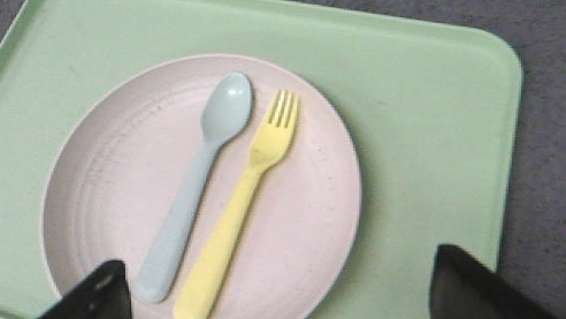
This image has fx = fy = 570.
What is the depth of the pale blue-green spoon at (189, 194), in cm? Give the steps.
Actual size ~ 16.1 cm
Endpoints: (143, 300), (243, 75)
Apparent size = sqrt((243 - 143)**2 + (300 - 75)**2) = 246 px
Depth = focal length * actual size / apparent size = 570 * 16.1 / 246 = 37.3 cm
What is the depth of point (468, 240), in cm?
33.4
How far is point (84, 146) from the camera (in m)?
0.385
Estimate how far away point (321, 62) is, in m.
0.406
